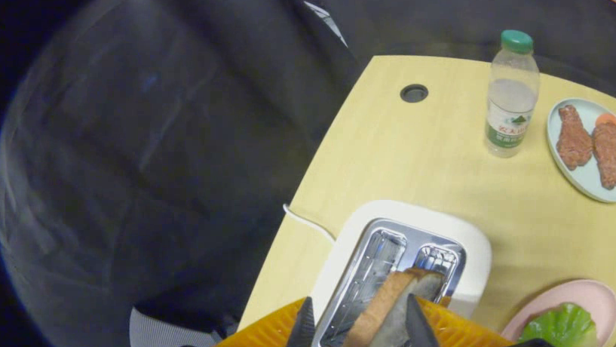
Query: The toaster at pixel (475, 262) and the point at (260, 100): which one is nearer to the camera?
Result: the toaster at pixel (475, 262)
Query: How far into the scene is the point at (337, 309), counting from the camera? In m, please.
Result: 0.168 meters
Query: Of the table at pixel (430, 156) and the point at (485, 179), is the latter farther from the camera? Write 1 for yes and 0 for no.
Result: 0
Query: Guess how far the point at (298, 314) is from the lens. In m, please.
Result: 0.109 meters
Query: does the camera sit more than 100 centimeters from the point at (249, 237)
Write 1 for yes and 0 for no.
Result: 0
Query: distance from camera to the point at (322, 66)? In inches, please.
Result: 25.2 inches
